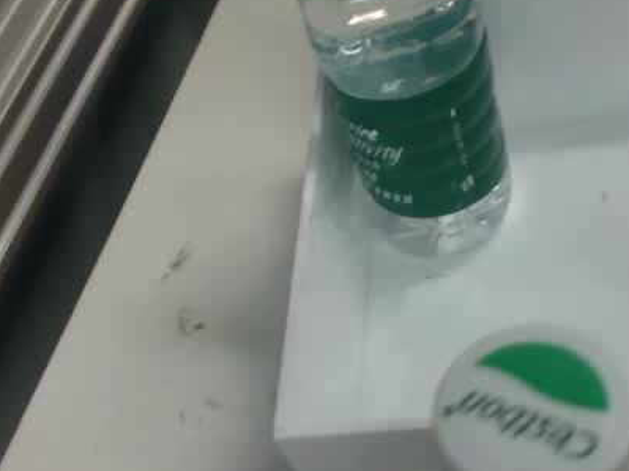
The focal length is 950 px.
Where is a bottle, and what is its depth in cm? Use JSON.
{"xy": [396, 30], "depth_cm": 30.8}
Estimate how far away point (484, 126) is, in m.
0.354
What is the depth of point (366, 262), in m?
0.403
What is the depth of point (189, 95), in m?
0.504
